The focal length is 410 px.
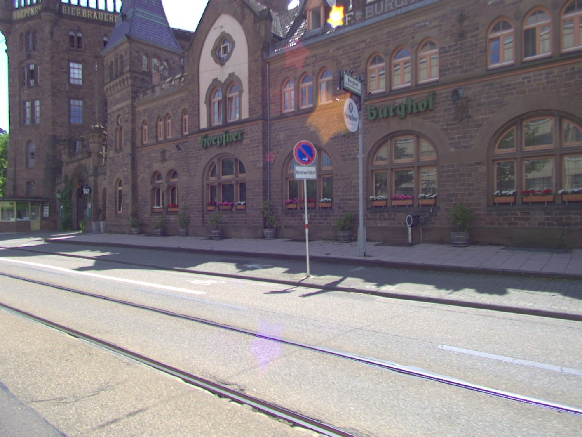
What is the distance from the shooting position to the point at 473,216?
13.5 metres

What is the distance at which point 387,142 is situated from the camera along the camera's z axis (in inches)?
610

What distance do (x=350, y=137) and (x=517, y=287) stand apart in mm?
9062

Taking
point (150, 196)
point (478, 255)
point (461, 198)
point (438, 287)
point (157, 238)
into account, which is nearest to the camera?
point (438, 287)

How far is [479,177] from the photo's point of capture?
13.5 metres

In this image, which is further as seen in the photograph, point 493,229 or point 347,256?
point 493,229

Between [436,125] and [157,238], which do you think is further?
[157,238]

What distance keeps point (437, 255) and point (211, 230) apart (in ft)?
38.0

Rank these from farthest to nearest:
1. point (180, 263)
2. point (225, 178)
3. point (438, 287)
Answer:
1. point (225, 178)
2. point (180, 263)
3. point (438, 287)

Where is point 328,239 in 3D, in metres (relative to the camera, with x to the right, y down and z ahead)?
(1.45, 0.80, 16.55)

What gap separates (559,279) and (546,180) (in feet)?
16.4

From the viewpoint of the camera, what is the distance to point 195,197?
814 inches

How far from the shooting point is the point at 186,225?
21.6 metres

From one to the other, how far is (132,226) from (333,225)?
1330cm

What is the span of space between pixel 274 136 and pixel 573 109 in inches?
410

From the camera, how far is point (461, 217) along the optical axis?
13145 mm

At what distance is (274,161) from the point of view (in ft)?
59.5

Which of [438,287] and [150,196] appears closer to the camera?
[438,287]

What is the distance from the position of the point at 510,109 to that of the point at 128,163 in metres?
20.1

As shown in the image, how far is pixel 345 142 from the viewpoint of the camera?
16174 mm

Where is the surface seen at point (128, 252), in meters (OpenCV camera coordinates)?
(-6.76, 1.37, 16.52)

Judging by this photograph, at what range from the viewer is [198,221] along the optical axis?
20.6 metres

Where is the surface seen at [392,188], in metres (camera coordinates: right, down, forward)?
(3.65, -1.06, 15.35)
